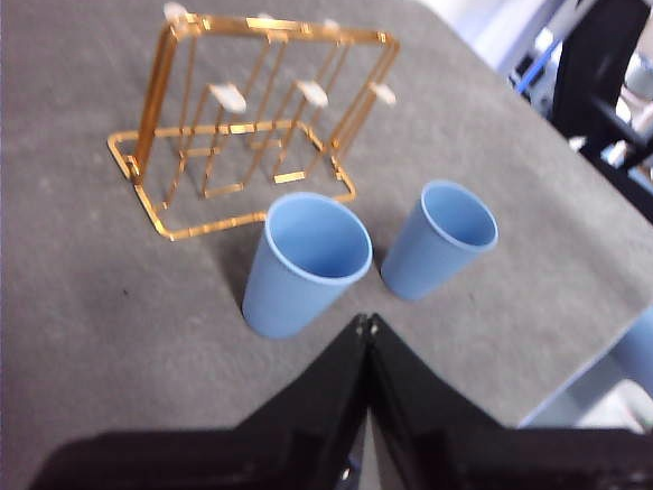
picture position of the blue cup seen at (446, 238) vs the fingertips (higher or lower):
higher
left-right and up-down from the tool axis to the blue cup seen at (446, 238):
2.8 inches right, then 3.7 inches down
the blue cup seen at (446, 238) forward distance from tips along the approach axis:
11.9 inches
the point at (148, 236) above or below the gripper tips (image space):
above
